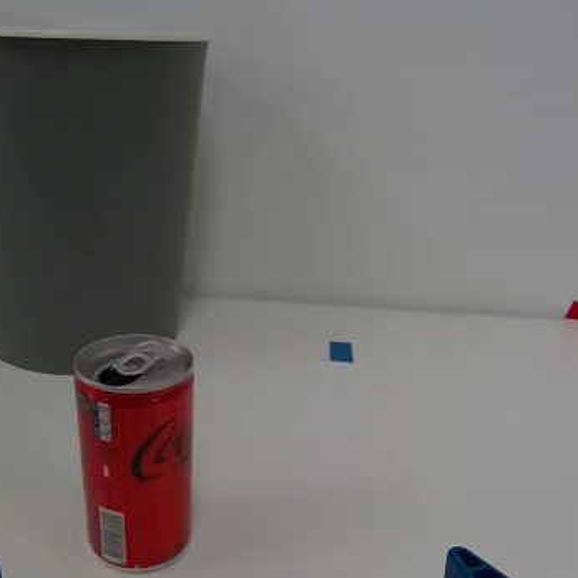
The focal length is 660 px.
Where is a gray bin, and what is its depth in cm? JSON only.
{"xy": [68, 193], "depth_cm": 42.0}
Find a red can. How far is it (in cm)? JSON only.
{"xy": [135, 411], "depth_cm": 26.9}
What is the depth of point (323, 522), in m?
0.357
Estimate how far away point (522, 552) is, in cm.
34.1
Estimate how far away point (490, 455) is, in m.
0.421
